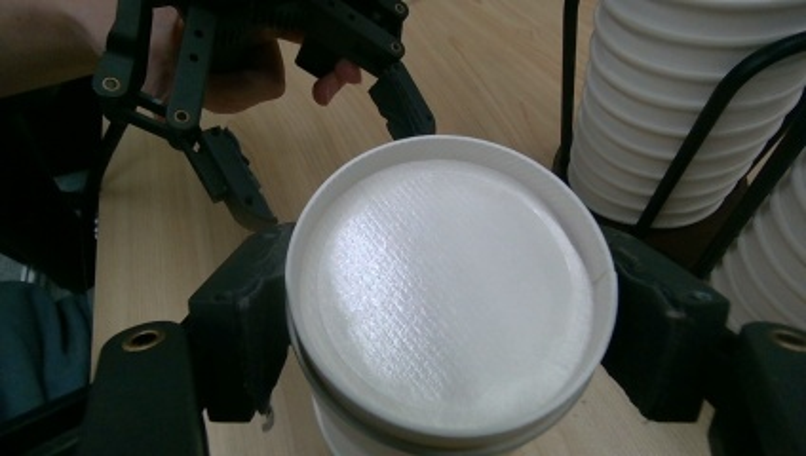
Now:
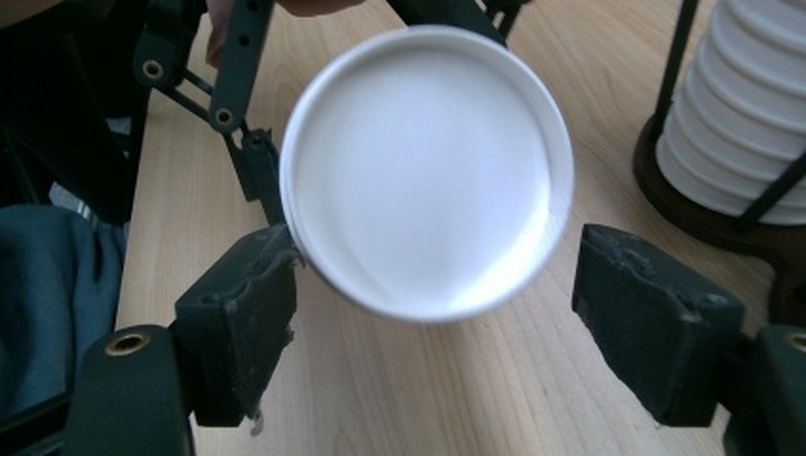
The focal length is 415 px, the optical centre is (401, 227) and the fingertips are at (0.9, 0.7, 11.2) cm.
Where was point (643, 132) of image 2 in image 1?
[556, 156]
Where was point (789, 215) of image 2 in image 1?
[673, 218]
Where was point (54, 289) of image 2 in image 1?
[22, 367]
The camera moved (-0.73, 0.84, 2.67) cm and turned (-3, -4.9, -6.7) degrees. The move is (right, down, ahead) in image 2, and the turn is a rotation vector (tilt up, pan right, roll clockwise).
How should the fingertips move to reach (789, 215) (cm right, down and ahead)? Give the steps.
Same point in image 1: (673, 218)
Lens distortion: small
Without the rotation = (673, 218) rotated by (3, 4.9, 6.7) degrees = (727, 231)
Disparity in x = 727 − 789 = -62 px
Pixels from centre = 727 − 401 = 326 px
Depth = (focal length × move right − pixels from centre × move ahead) ÷ disparity = (415 × (-0.73) − 326 × 2.67) ÷ (-62) = (-302.95 − 870.42) ÷ (-62) = -1173.37 ÷ (-62) = 18.9 cm
Right of the camera ≈ 17.9 cm
Down from the camera ≈ -0.5 cm
From the fingertips = (right, down, depth) − fingertips = (17.9, -0.5, 18.9) − (0.9, 0.7, 11.2) = (17.0, -1.2, 7.7) cm
If I closed now, would that point be between the fingertips? no
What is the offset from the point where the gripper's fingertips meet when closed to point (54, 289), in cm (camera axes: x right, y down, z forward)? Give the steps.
Same point in image 1: (22, 367)
Lens distortion: small
Without the rotation = (22, 367) rotated by (3, 4.9, 6.7) degrees = (76, 295)
Disparity in x = 76 − 54 = 22 px
Pixels from centre = 76 − 401 = -325 px
Depth = (focal length × move right − pixels from centre × move ahead) ÷ disparity = (415 × (-0.73) − (-325) × 2.67) ÷ 22 = (-302.95 − (-867.75)) ÷ 22 = 564.8 ÷ 22 = 25.7 cm
Right of the camera ≈ -21.8 cm
Down from the camera ≈ 3.9 cm
From the fingertips = (right, down, depth) − fingertips = (-21.8, 3.9, 25.7) − (0.9, 0.7, 11.2) = (-22.7, 3.2, 14.5) cm
If I closed now, would that point be between the fingertips? no
